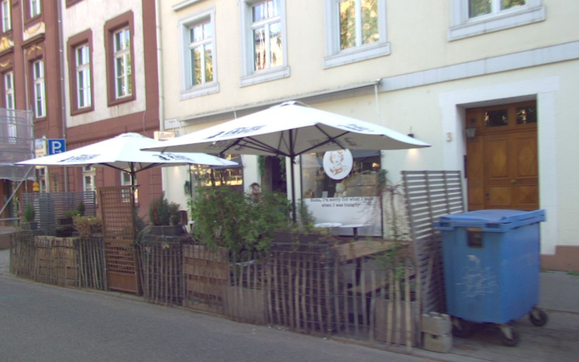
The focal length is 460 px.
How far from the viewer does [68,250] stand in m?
8.98

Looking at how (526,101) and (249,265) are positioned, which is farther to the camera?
(526,101)

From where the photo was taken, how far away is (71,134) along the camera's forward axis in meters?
17.0

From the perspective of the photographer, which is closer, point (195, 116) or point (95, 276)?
point (95, 276)

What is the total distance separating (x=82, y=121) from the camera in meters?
16.6

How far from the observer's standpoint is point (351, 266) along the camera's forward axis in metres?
5.16

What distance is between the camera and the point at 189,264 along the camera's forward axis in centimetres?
675

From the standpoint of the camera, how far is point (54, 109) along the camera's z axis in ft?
56.7

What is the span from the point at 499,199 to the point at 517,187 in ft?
1.23

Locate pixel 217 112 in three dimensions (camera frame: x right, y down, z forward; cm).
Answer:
(-186, -171, 1213)

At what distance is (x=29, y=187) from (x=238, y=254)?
49.8ft

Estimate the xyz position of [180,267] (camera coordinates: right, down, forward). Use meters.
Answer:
(-1.62, 1.25, 6.85)

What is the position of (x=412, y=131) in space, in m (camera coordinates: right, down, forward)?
(2.44, -0.96, 9.36)

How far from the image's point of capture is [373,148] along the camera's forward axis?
28.1ft

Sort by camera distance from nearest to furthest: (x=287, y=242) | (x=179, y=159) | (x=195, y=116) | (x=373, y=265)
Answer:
(x=373, y=265)
(x=287, y=242)
(x=179, y=159)
(x=195, y=116)

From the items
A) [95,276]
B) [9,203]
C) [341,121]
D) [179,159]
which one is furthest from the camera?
[9,203]

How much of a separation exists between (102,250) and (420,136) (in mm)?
6343

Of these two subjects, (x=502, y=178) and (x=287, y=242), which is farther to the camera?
(x=502, y=178)

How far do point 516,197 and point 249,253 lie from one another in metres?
5.53

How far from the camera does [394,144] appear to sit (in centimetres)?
814

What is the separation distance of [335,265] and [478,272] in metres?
1.48

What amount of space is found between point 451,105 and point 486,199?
6.36ft

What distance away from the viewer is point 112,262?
8336 millimetres
